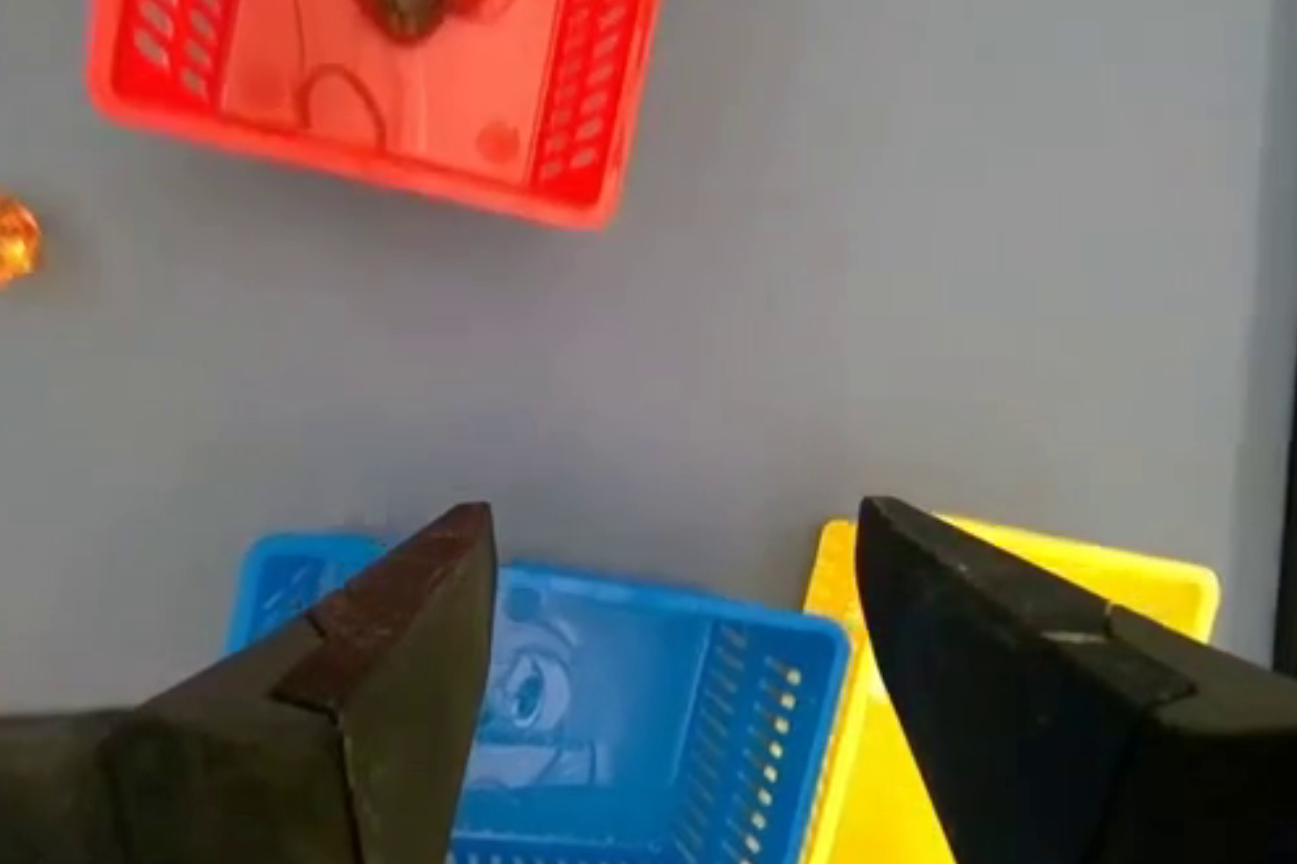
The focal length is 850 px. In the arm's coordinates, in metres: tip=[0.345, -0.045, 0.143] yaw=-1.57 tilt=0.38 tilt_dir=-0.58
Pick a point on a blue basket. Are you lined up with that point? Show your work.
Blue basket: pixel (542, 699)
Going straight down, the gripper lands at: (519, 445)
Gap right in the image ≈ 0.008 m
Gap up in the image ≈ -0.079 m
Image right, in the arm's axes = (cos(yaw), sin(yaw)) = (cos(-1.57), sin(-1.57)) = (0.001, -1.000)
Image up, in the arm's axes = (-sin(yaw), cos(yaw)) = (1.000, 0.001)
Move = gap right * image right + gap up * image up = 0.008 * (0.001, -1.000) + (-0.079) * (1.000, 0.001) = (-0.079, -0.008) m
Goal = tip + move = (0.345, -0.045) + (-0.079, -0.008) = (0.266, -0.053) m
Distance to move = sqrt((-0.079)^2 + (-0.008)^2) = 0.079 m
Lined up (within 0.02 m)? 0.079 >= 0.02, so no
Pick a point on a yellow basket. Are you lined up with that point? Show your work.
Yellow basket: pixel (891, 791)
Going straight down, the gripper lands at: (519, 445)
Gap right in the image ≈ 0.131 m
Gap up in the image ≈ -0.124 m
Image right, in the arm's axes = (cos(yaw), sin(yaw)) = (cos(-1.57), sin(-1.57)) = (0.001, -1.000)
Image up, in the arm's axes = (-sin(yaw), cos(yaw)) = (1.000, 0.001)
Move = gap right * image right + gap up * image up = 0.131 * (0.001, -1.000) + (-0.124) * (1.000, 0.001) = (-0.124, -0.131) m
Goal = tip + move = (0.345, -0.045) + (-0.124, -0.131) = (0.221, -0.176) m
Distance to move = sqrt((-0.124)^2 + (-0.131)^2) = 0.180 m
Lined up (within 0.02 m)? 0.180 >= 0.02, so no
